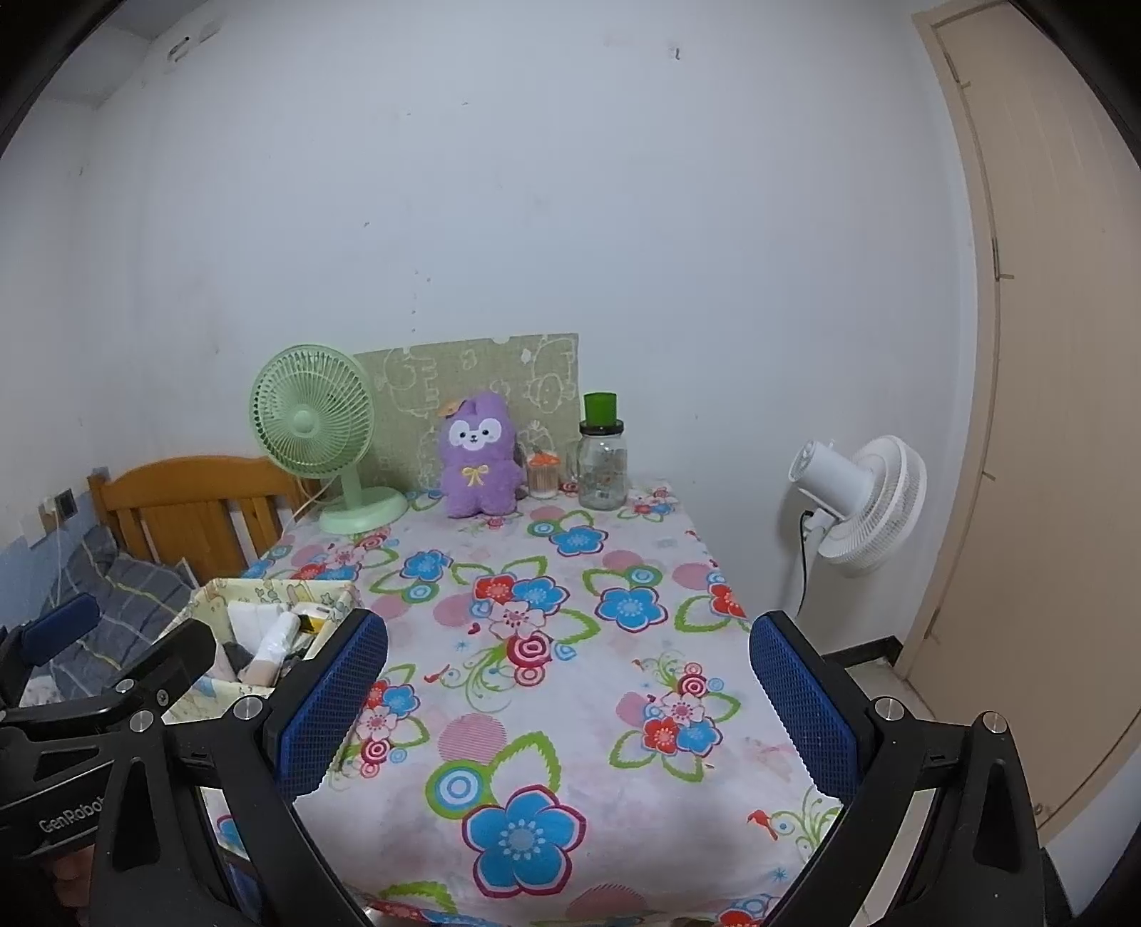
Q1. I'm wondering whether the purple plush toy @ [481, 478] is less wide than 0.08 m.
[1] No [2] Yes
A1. [1] No

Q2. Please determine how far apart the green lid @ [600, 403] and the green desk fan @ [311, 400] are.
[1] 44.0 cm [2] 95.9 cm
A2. [1] 44.0 cm

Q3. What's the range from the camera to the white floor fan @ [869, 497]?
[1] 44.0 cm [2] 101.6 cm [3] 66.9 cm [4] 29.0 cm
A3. [3] 66.9 cm

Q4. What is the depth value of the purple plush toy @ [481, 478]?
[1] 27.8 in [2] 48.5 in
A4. [1] 27.8 in

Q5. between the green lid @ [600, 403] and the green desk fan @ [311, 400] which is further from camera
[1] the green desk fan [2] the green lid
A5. [2] the green lid

